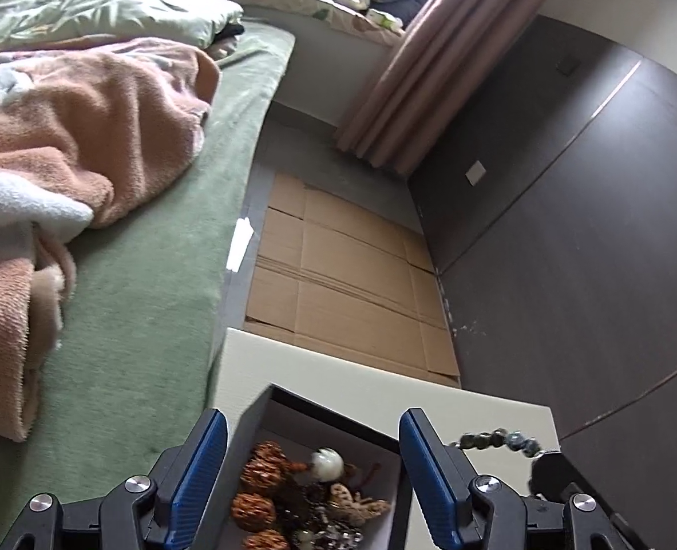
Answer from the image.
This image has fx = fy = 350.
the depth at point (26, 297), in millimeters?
128 millimeters.
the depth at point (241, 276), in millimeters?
874 millimeters.
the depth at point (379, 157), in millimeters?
1561 millimeters.
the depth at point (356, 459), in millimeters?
194 millimeters.
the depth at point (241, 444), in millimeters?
155 millimeters.
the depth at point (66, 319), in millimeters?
184 millimeters.
